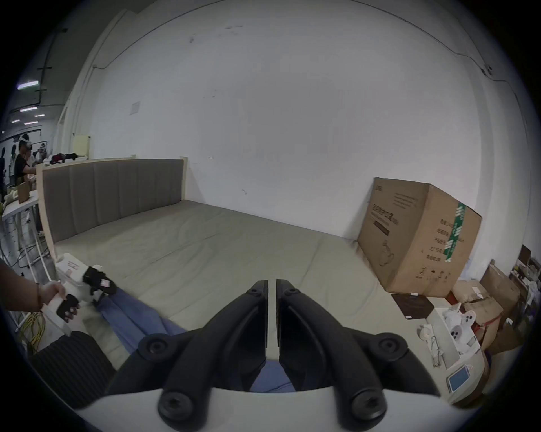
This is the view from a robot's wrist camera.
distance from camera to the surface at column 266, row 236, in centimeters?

Approx. 89.5 cm.

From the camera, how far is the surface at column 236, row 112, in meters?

Approx. 1.058 m.

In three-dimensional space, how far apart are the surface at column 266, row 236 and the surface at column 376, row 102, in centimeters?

Approx. 125.5 cm.

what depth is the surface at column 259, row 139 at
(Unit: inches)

Approx. 42.7 in.

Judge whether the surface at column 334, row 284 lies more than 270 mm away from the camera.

Yes.

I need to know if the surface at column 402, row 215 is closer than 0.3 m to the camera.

No.

